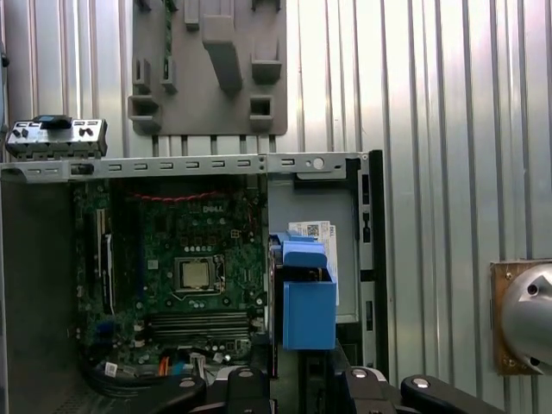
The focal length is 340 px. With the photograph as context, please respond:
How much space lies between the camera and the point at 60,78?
0.454m

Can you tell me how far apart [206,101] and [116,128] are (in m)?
0.127

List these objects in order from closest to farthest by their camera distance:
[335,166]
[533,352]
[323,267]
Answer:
[323,267]
[335,166]
[533,352]

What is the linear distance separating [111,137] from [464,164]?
0.486 metres

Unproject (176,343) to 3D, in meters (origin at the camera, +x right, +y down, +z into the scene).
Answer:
(-0.129, 0.171, 0.438)

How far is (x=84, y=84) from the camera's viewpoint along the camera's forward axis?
1.495ft

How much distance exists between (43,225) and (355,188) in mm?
345

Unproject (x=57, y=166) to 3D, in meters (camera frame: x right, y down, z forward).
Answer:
(-0.186, -0.038, 0.287)

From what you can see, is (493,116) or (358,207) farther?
(493,116)

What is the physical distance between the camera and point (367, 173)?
301mm

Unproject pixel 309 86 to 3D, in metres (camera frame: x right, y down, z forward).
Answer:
(0.045, -0.171, 0.467)

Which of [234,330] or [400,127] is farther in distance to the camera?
[400,127]

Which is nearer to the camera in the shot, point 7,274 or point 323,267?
point 323,267

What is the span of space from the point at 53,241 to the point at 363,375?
0.410 metres

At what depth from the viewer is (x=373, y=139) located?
46.9cm

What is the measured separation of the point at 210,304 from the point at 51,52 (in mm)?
400

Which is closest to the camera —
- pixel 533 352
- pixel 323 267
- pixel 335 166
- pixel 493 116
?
pixel 323 267

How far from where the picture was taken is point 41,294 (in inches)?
14.72

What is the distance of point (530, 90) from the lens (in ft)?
1.560

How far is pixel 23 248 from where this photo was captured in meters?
0.346

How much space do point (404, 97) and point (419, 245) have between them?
20.7 cm

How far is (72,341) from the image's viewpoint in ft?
1.403

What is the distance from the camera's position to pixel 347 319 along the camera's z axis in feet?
1.014
